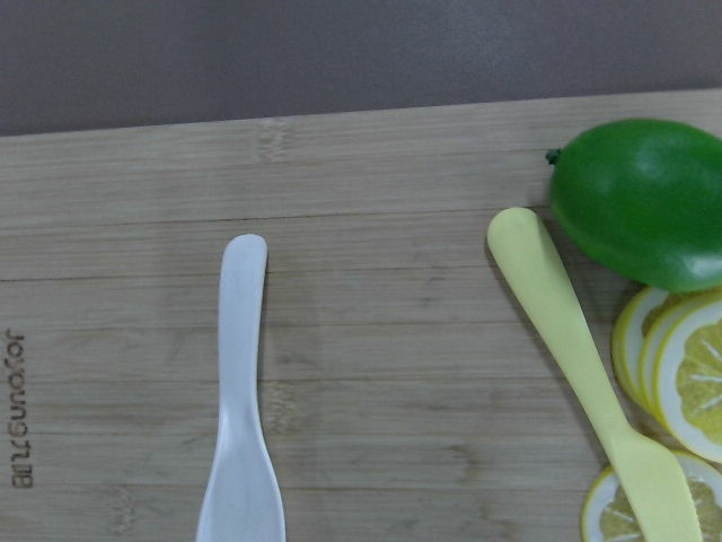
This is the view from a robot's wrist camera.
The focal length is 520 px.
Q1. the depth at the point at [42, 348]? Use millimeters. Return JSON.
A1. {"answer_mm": 235}

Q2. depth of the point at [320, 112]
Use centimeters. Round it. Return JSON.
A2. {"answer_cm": 23}

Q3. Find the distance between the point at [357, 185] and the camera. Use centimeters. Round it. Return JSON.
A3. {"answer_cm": 22}

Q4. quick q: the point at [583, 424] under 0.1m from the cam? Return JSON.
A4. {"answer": false}

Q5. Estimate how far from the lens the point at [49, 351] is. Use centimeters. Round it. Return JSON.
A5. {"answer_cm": 23}

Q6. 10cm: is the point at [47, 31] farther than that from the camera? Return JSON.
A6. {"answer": true}

